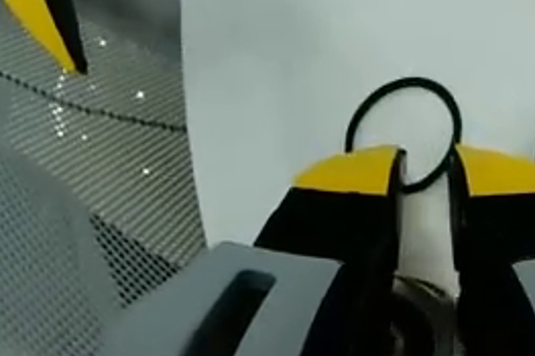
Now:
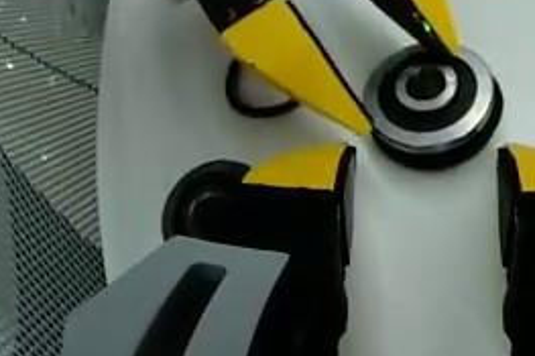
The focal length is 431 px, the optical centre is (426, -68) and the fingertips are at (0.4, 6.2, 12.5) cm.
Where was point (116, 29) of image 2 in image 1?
[192, 65]
